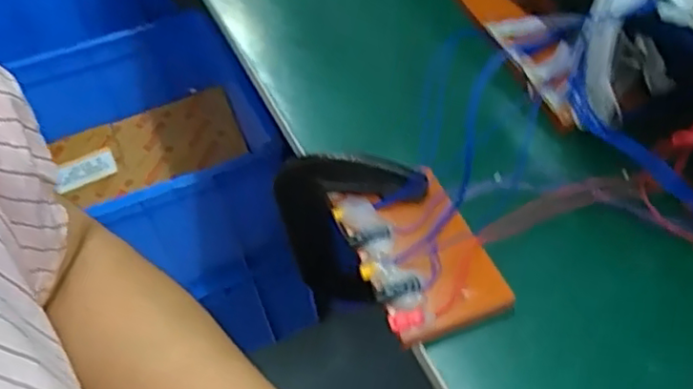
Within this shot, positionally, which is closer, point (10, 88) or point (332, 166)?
point (10, 88)

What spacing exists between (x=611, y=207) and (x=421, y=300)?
145 mm

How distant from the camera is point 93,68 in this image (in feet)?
3.670

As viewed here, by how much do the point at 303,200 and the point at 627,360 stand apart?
0.262 m

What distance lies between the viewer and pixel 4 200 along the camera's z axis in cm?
31.3

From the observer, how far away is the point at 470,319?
0.356 metres

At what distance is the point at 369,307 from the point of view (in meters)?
1.049

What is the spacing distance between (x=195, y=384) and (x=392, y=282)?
120 millimetres

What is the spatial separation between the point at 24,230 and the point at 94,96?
0.862 metres

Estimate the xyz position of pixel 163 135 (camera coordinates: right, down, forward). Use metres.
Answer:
(-0.290, -0.091, 1.103)

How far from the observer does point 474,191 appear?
408mm

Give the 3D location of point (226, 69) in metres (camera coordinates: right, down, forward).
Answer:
(-0.183, -0.195, 1.073)

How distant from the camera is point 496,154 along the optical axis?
0.440 m

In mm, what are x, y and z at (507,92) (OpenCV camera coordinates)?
(125, -76, 489)

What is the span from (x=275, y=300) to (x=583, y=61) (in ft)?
2.401

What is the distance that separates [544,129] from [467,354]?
188 millimetres

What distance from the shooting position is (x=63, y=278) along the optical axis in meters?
0.377

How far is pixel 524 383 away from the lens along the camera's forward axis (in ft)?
1.578

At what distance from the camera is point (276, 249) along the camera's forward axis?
0.995m
